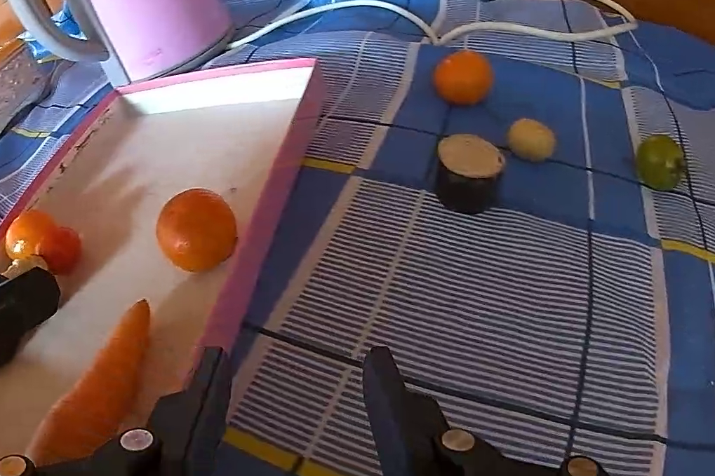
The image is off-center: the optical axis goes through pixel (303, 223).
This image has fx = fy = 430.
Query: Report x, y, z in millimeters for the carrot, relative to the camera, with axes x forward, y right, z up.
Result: (136, -78, -66)
